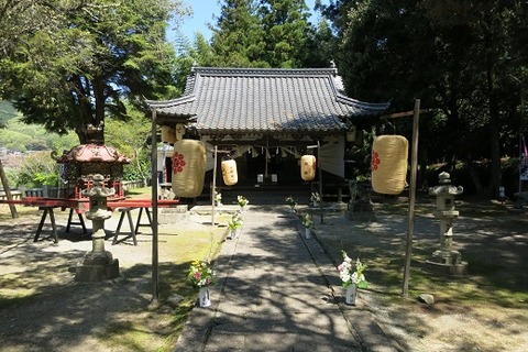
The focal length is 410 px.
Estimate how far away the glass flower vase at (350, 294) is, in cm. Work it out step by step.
Edges: (351, 283), (350, 305)
Real size: about 25.5 cm
Size in the image = sqrt((351 - 350)^2 + (305 - 283)^2) = 22 px
Distance = focal length * real size / size in the image = 410 * 25.5 / 22 = 475.2 cm
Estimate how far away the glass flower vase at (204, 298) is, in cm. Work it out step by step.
Edges: (202, 286), (205, 307)
Real size: about 24.6 cm
Size in the image = sqrt((205 - 202)^2 + (307 - 286)^2) = 21 px
Distance = focal length * real size / size in the image = 410 * 24.6 / 21 = 480.3 cm
